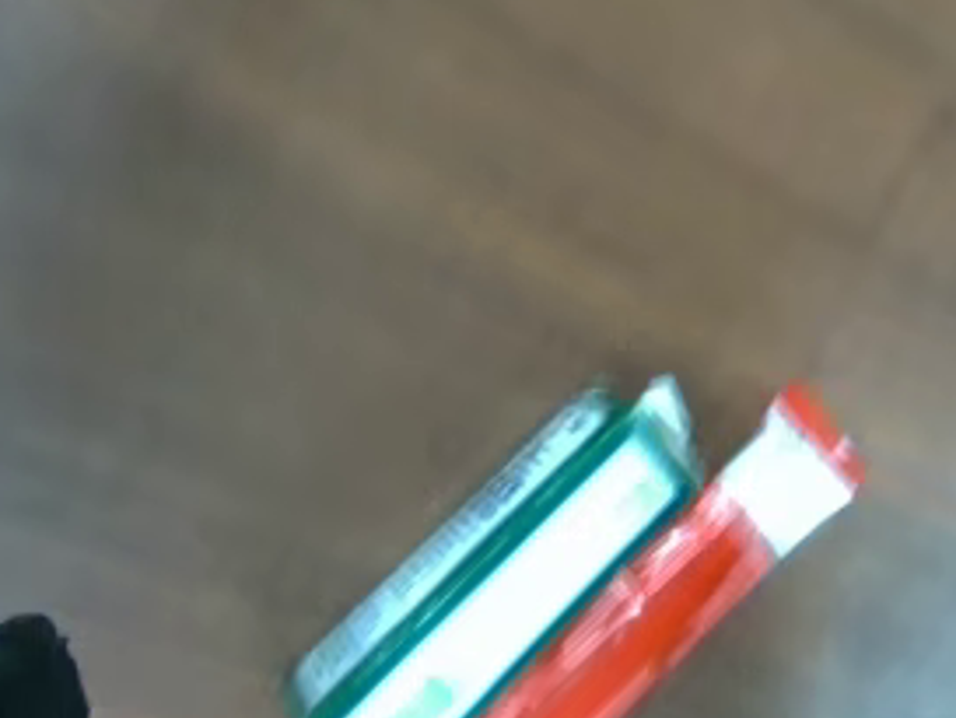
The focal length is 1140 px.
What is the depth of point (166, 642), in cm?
23.7
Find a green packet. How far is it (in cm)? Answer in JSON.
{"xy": [425, 653], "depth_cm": 22.3}
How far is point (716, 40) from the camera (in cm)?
28.5
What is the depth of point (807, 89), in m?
0.29
